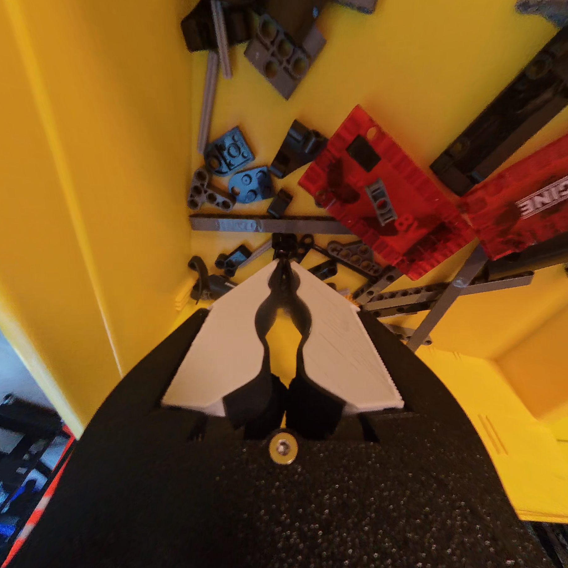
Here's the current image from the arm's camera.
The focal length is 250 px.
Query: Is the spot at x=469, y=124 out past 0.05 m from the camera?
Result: Yes.
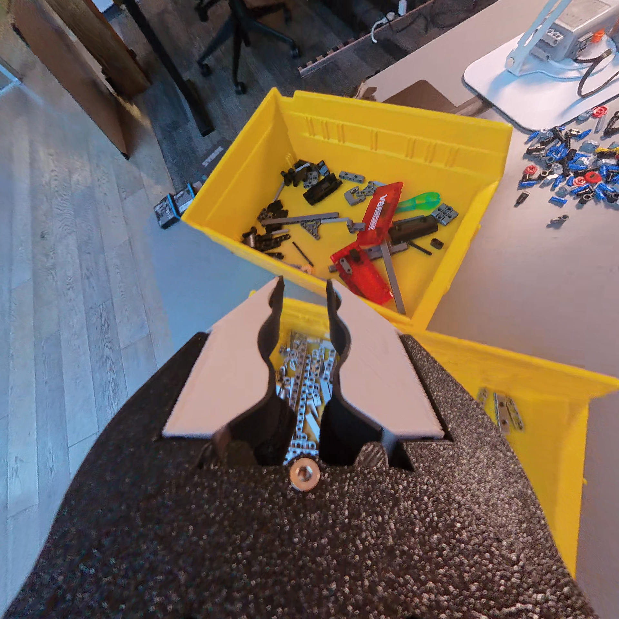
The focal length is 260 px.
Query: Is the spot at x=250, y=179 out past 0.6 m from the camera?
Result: No.
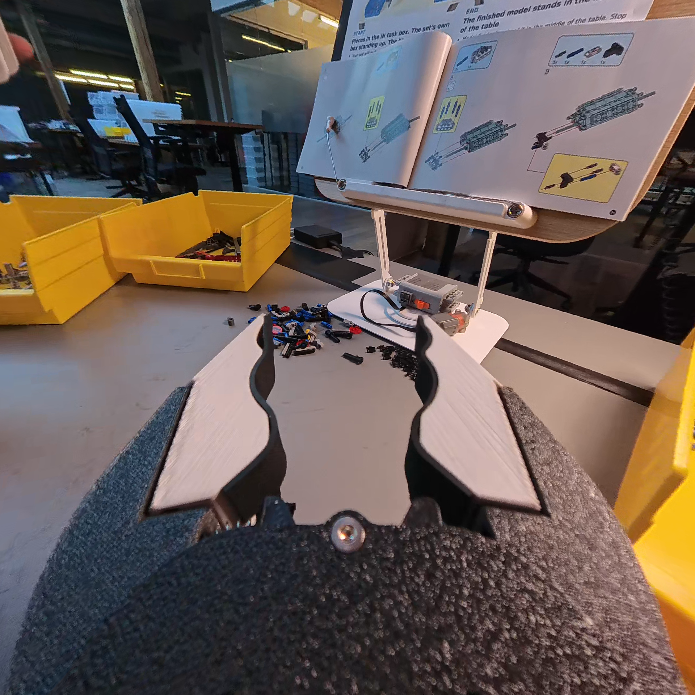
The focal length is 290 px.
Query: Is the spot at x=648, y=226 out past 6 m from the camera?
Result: No.
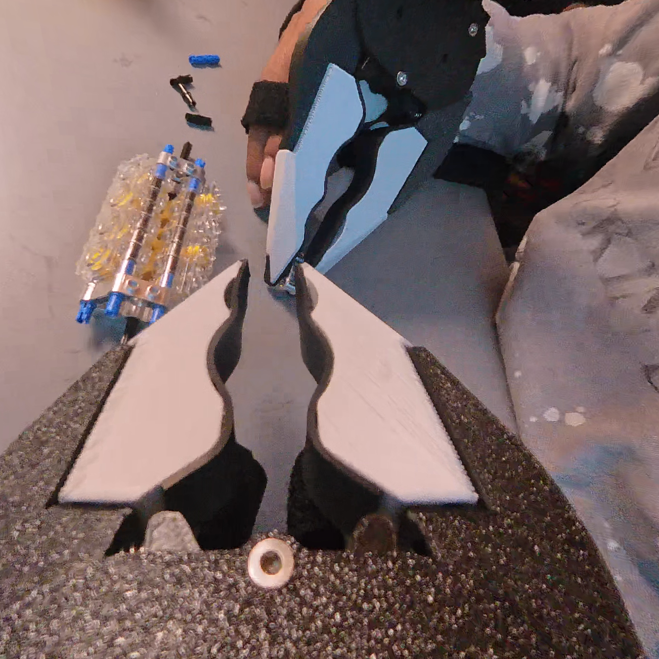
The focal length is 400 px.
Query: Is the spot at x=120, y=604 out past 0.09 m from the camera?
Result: No.
